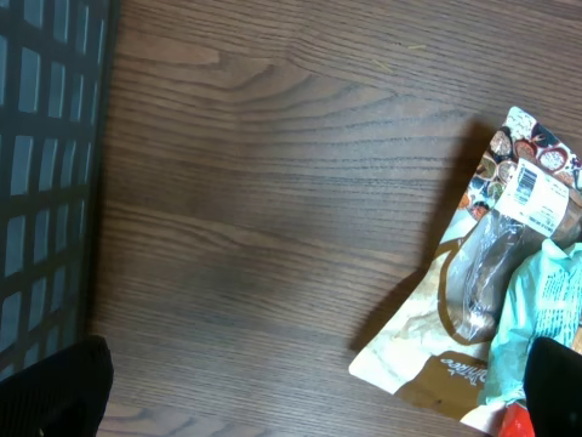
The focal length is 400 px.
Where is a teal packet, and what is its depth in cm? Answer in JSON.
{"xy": [549, 279], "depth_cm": 26.2}
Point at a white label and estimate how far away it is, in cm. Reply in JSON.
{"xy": [534, 199], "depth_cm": 26.9}
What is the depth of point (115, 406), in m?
0.32
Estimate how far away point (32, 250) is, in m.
0.21
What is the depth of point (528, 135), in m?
0.27
